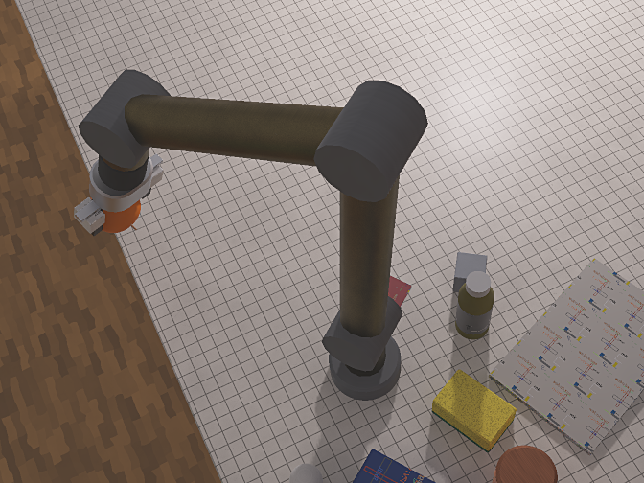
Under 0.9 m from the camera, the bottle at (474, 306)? no
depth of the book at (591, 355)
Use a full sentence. The distance from the camera to the book at (591, 355) is 1.194 m.
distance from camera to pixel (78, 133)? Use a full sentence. The estimated depth of pixel (78, 133) from the camera is 1.455 m.
